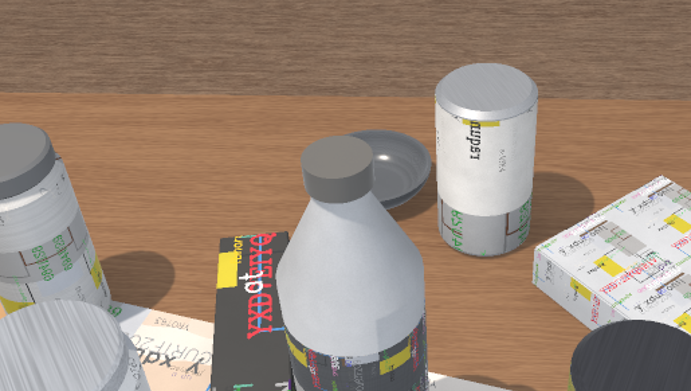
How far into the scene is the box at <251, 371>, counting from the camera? It's roughly 51.2cm from the lens.
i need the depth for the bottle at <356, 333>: Looks like 38.9cm.
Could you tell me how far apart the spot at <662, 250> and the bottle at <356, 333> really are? About 26.9cm, straight-line.
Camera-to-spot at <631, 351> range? I'd estimate 39.3cm.
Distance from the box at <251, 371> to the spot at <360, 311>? I get 15.1cm.
